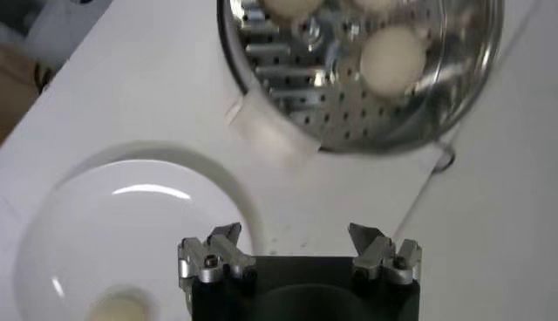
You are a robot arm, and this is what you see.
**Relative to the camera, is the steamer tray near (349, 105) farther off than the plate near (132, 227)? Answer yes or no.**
no

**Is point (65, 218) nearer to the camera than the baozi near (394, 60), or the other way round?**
the baozi near (394, 60)

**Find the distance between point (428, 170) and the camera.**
about 55.5 centimetres

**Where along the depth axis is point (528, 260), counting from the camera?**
about 64.0 centimetres

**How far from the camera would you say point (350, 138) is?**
about 34.9 centimetres

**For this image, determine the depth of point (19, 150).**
about 38.6 centimetres

